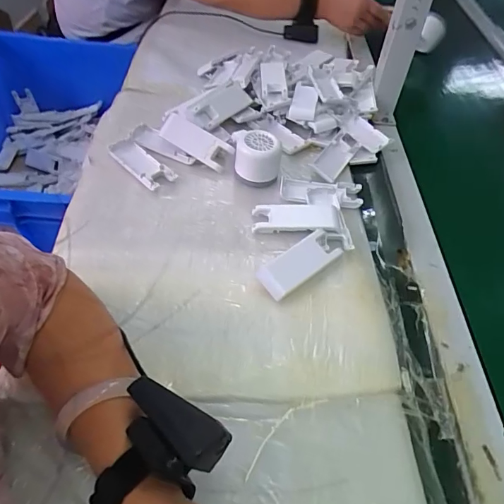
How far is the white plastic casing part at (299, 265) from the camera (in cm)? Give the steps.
Edges: (260, 283), (326, 234)
True size ≈ 8.8 cm
Apparent size = sqrt((326 - 260)^2 + (283 - 234)^2) = 82 px
Focal length ≈ 430 px
Distance = focal length * true size / apparent size = 430 * 8.8 / 82 = 46.1 cm
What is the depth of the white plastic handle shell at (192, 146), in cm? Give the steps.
Edges: (169, 114), (233, 154)
True size ≈ 10.3 cm
Apparent size = sqrt((233 - 169)^2 + (154 - 114)^2) = 75 px
Distance = focal length * true size / apparent size = 430 * 10.3 / 75 = 59.1 cm
